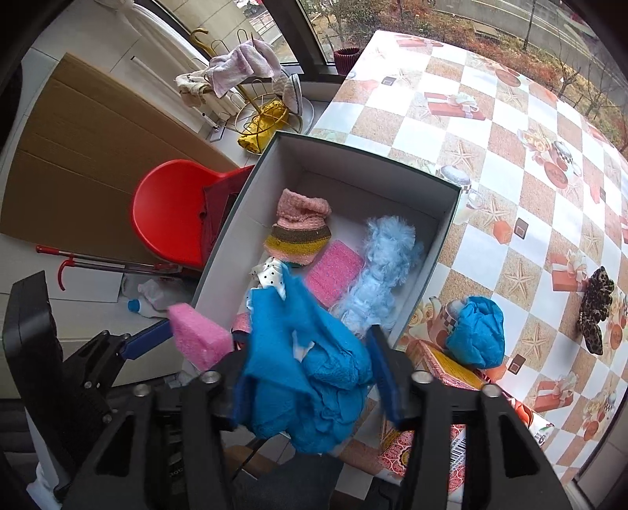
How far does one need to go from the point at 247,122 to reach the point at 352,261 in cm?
116.0

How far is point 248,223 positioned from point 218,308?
0.116 metres

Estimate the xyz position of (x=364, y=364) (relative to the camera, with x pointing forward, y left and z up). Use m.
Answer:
(0.094, -0.020, -0.040)

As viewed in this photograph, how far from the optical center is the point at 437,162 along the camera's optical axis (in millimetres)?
276

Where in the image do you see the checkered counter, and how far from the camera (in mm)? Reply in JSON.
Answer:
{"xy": [510, 157], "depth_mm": 239}

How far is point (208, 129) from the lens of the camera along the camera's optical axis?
1148 mm

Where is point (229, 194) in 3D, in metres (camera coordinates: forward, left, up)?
(0.672, 0.262, 0.221)

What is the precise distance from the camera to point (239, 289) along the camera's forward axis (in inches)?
12.54

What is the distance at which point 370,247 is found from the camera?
0.820 feet

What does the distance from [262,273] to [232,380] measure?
0.194m

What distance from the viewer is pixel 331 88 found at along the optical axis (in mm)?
861

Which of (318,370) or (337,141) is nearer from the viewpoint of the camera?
(318,370)

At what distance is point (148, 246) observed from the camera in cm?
51.2

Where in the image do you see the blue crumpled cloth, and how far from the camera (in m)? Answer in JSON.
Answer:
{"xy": [298, 377], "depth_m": 0.081}

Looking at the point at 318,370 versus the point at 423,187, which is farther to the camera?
the point at 423,187

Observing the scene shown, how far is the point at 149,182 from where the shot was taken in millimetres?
519

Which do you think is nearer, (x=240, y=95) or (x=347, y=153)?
(x=347, y=153)

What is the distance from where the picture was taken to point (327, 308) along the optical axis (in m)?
0.278

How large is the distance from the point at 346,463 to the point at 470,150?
476mm
